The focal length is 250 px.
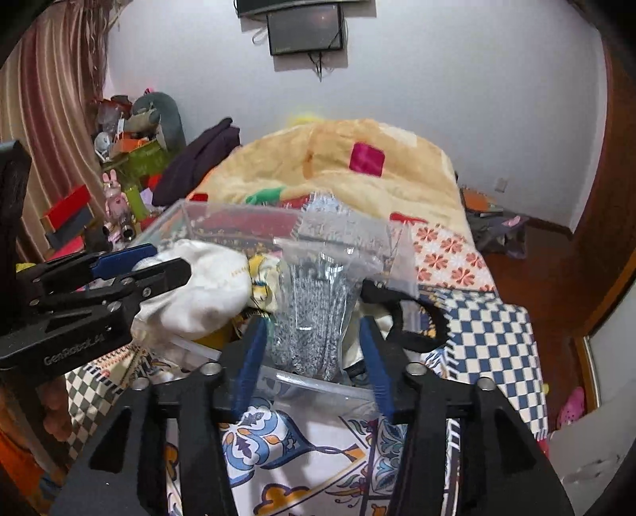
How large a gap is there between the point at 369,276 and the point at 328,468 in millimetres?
140

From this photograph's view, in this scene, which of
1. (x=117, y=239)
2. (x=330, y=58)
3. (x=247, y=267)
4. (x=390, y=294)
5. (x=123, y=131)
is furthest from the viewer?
(x=123, y=131)

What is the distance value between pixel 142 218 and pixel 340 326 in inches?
42.48

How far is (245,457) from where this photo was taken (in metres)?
0.13

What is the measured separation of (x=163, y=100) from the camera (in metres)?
1.18

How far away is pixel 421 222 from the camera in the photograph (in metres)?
0.45

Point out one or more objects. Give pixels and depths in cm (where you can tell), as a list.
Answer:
- patterned patchwork cover (489, 330): 20.5 cm
- black strap (417, 318): 13.8 cm
- box (191, 216): 26.6 cm
- pouch (207, 286)
- clear plastic bag (314, 310)

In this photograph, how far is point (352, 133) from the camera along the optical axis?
581 mm

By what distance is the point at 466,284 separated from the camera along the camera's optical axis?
31.7 cm

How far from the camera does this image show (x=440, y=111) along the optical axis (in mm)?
1029

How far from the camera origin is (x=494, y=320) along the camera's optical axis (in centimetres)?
21.2

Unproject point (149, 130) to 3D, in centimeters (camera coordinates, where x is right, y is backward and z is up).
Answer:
(-112.5, -125.3, 92.6)

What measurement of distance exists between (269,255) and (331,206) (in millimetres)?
253

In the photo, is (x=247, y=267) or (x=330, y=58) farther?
(x=330, y=58)

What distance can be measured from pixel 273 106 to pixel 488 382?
1556 mm

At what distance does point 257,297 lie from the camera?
165 millimetres

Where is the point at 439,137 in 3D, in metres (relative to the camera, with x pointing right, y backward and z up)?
(0.741, -1.138, 0.722)

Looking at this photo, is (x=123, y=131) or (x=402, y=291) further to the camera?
(x=123, y=131)
